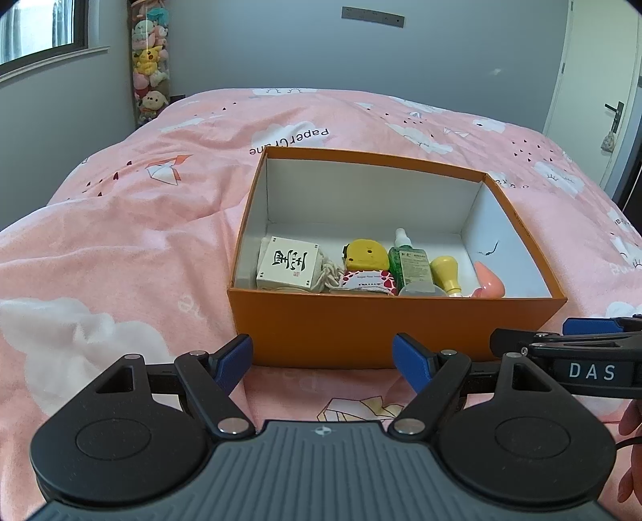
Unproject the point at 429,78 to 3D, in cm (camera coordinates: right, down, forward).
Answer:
(74.8, -132.6, 170.0)

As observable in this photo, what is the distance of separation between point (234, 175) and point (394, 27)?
1875 millimetres

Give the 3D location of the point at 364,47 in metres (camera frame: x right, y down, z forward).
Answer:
(0.280, -1.450, 1.567)

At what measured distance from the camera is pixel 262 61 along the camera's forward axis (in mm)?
1603

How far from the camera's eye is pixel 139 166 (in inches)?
16.46

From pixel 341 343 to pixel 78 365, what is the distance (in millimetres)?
198

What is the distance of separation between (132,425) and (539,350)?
15.3cm

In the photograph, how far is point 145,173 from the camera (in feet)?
1.27

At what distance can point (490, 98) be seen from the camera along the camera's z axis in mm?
1758

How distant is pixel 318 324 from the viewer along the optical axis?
0.21m

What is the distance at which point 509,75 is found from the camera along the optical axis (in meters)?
1.61

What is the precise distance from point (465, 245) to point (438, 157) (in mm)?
328

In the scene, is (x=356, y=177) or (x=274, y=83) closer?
(x=356, y=177)

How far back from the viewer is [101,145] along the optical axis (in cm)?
129.9

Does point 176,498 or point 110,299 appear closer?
point 176,498

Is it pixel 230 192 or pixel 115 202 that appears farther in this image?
pixel 230 192

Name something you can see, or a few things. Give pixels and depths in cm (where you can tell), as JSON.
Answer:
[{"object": "pink quilt", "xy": [120, 241], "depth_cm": 25.1}, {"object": "yellow tape measure", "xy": [367, 255], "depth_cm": 34.6}, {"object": "orange box", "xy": [361, 324], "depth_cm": 20.9}, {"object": "green spray bottle", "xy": [409, 258], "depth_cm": 33.6}, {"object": "white door", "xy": [601, 99]}]

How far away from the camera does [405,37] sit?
150.7 cm
